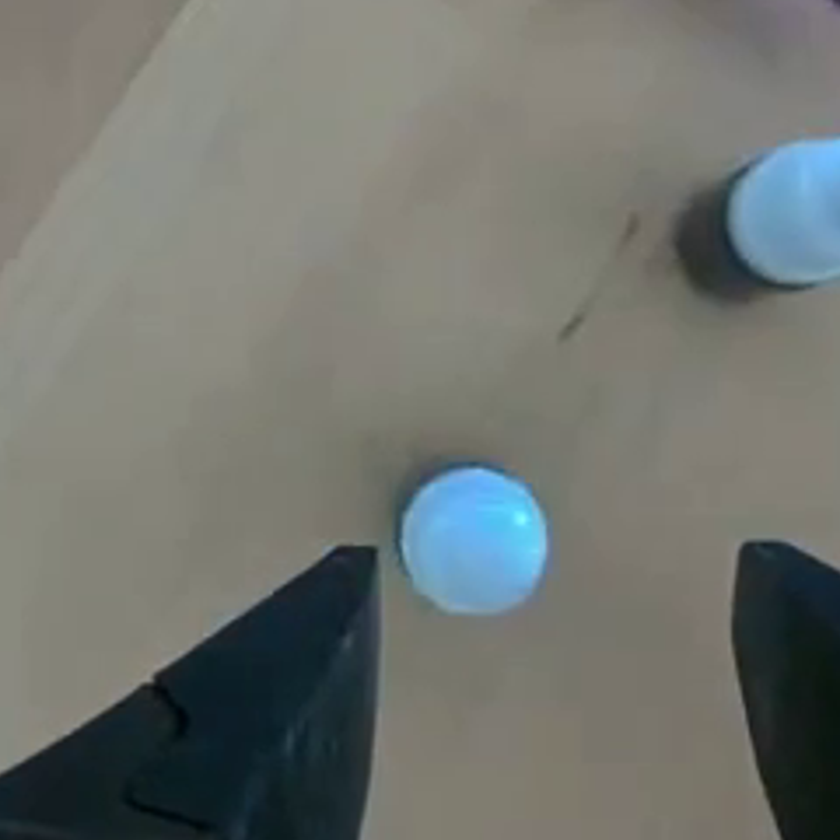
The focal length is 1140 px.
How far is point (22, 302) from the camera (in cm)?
16.5
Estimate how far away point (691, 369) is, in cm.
17.3
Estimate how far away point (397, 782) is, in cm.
16.9
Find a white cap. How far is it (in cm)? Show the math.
Position in the image: (470, 530)
Opposite edges: (400, 540), (547, 540)
Span in the image = 547 - 400 = 147 px
True span ~ 1.8 cm
Depth = focal length * true span / span in the image = 1140 * 1.8 / 147 = 14.0 cm
